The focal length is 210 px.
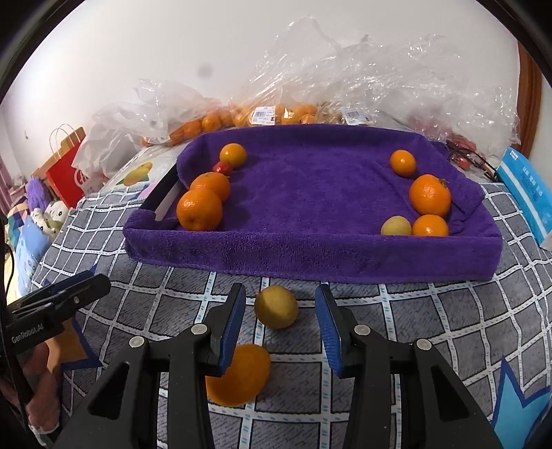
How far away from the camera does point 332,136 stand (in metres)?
0.264

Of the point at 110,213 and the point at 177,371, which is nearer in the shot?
the point at 177,371

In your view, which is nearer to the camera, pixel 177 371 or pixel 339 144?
pixel 177 371

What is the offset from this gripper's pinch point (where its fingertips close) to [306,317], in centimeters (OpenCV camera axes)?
(1.6, 1.7, 0.2)

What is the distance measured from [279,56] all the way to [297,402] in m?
0.458

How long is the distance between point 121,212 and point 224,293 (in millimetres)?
216

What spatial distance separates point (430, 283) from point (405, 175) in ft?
0.445

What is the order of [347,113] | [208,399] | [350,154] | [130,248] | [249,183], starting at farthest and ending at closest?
[347,113]
[350,154]
[249,183]
[130,248]
[208,399]

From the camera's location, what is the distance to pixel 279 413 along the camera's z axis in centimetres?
8.8

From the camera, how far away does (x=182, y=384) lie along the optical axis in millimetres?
48

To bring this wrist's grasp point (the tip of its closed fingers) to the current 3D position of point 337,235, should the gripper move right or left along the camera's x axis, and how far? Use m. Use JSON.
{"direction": "right", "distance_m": 0.033}

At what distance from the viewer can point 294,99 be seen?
0.334 m

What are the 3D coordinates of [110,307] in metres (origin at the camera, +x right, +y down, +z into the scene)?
(-0.153, 0.065, 0.138)

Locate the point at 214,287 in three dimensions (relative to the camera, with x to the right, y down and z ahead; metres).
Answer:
(-0.049, 0.039, 0.151)

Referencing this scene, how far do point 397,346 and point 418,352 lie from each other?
11mm

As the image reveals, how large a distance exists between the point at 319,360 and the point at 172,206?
20.6 centimetres

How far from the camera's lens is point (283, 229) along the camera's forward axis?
0.587 feet

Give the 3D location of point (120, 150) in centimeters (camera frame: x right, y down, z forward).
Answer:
(-44.0, -23.4, 42.7)

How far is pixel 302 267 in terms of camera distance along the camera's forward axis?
0.454 feet

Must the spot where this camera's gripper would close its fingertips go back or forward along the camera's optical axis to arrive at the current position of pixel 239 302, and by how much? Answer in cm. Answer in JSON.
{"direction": "back", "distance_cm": 2.7}

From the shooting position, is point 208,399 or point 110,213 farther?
point 110,213

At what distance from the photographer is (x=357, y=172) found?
0.750ft

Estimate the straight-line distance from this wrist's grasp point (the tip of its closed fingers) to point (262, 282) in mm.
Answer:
26

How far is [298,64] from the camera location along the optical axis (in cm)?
29.4

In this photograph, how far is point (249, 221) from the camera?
0.189 meters

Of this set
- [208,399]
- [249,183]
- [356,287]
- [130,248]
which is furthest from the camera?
[249,183]

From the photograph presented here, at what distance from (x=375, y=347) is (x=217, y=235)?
112mm
